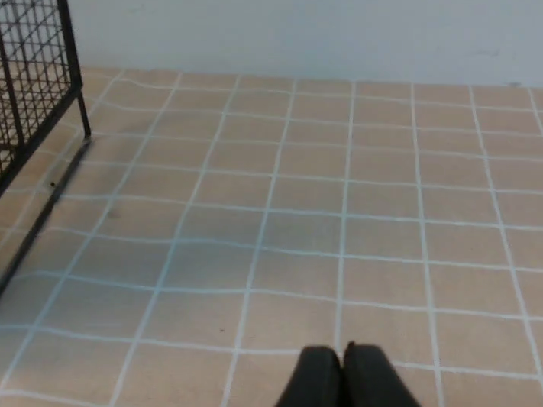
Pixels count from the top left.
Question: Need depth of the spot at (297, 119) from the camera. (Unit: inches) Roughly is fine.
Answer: 22 inches or so.

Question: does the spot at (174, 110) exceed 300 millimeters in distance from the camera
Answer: Yes

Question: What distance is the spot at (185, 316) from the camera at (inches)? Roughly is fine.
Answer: Approximately 15 inches.

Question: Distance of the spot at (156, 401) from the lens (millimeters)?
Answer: I'd say 323 millimeters.

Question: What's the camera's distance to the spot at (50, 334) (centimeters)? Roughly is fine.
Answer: I'd estimate 36 centimeters.

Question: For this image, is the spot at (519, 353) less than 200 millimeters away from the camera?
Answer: No

